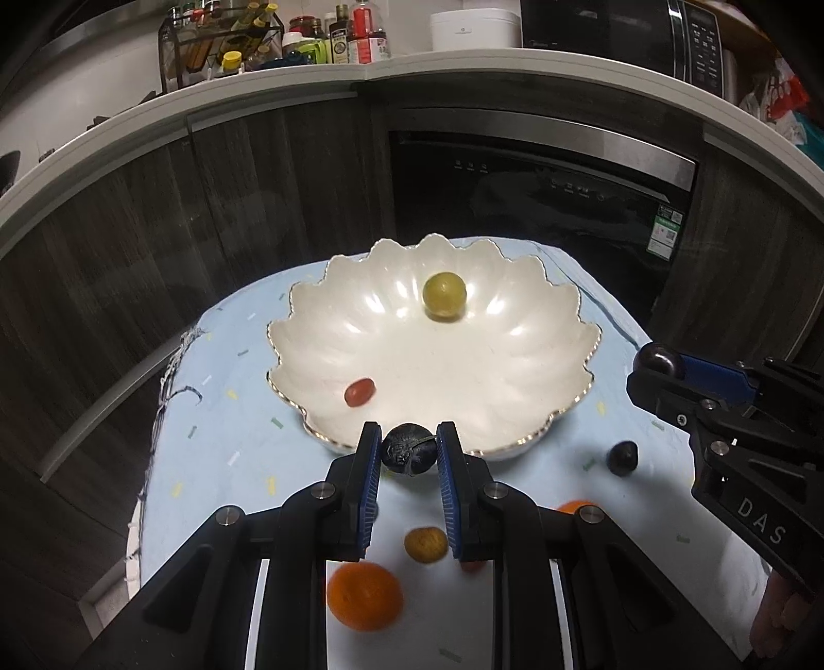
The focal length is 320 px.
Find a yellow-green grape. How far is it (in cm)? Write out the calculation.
Position in the image: (444, 289)
Endpoints: (444, 272), (444, 318)
Size in pixels = 318 - 272 = 46 px
Physical size ≈ 4.9 cm
Distance from the camera = focal length * physical size / size in pixels = 320 * 4.9 / 46 = 34.1 cm
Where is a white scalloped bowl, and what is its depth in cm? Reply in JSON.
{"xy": [502, 370], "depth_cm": 28.7}
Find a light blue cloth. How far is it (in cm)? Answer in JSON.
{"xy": [238, 445], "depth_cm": 24.8}
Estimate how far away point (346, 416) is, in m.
0.25
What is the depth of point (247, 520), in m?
0.07
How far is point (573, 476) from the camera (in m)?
0.21
